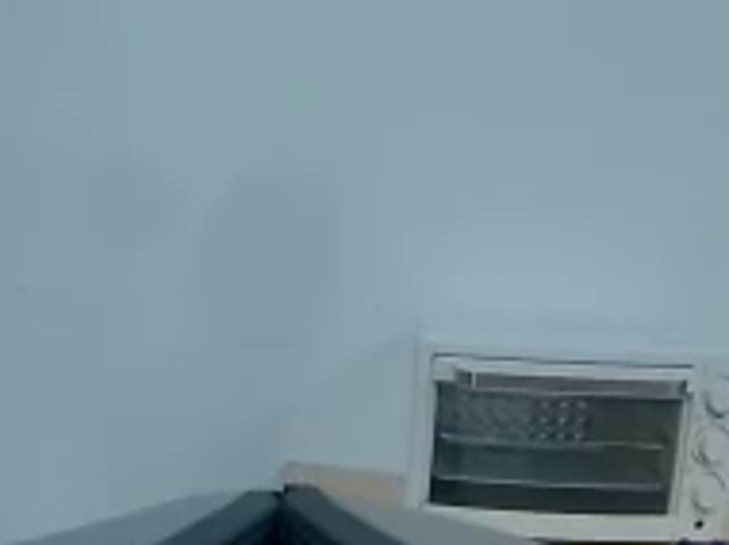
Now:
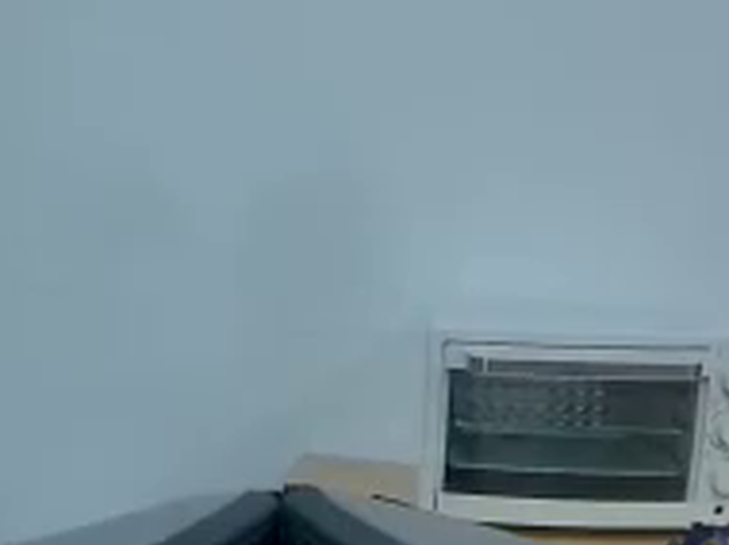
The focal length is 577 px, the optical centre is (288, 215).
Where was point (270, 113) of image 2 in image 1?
[260, 119]
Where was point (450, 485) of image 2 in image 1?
[435, 496]
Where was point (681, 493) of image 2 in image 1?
[662, 507]
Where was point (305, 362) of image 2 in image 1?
[289, 370]
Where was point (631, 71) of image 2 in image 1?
[620, 87]
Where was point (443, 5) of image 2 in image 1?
[435, 17]
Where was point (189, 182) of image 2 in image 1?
[177, 186]
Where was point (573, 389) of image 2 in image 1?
[558, 403]
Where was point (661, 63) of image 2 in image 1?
[650, 80]
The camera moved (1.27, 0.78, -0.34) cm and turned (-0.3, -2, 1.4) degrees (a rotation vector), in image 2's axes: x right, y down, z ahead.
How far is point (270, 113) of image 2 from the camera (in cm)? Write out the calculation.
Match in image 1: (260, 119)
Lens distortion: small
With the camera's turn undone = (260, 119) rotated by (0.3, 2, -1.4) degrees = (278, 116)
Parallax in x = 278 - 270 = 8 px, too small to triangulate
Depth ≈ 103.8 cm
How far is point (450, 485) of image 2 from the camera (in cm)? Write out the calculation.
Match in image 1: (435, 496)
Lens distortion: too large to triangulate
Depth ≈ 67.4 cm
